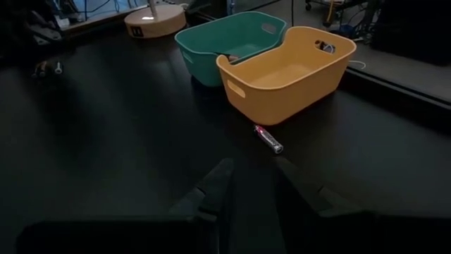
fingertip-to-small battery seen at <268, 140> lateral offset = right 3.3 cm
